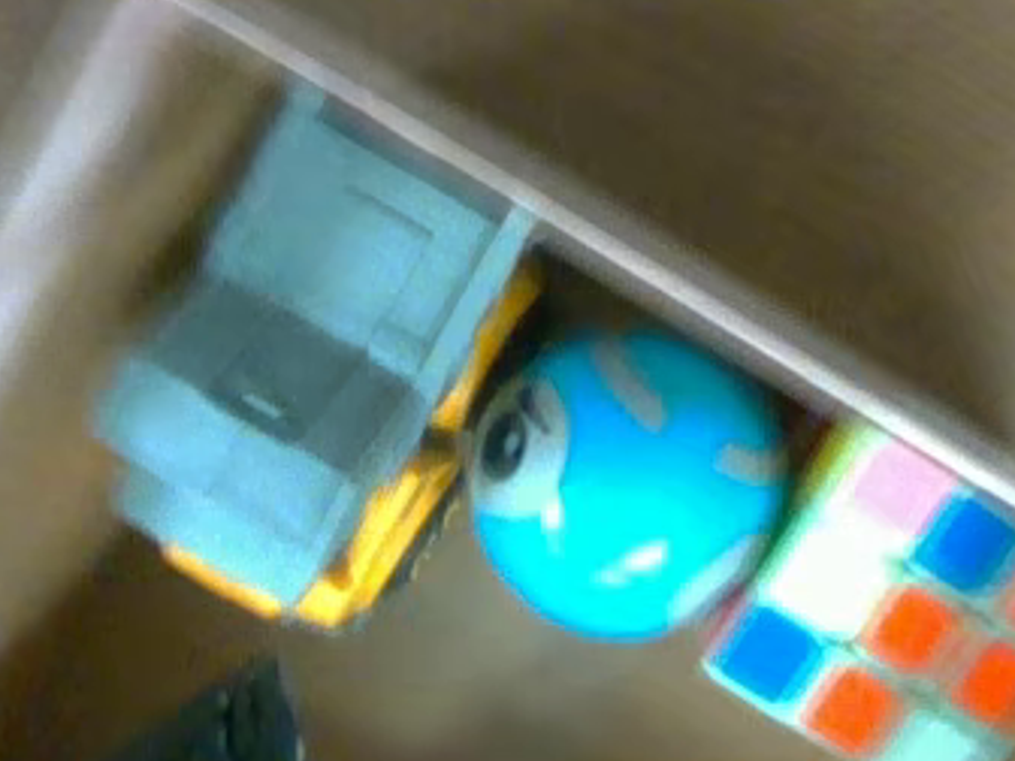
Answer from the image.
- If the colour cube seen at 913,614 had been mistakenly moved to exactly where the blue ball is, which way would it need to go back in the image, right or left?
= right
- Which horizontal direction in the image must a gripper holding the colour cube seen at 913,614 go to deliver it to the blue ball, right or left?
= left
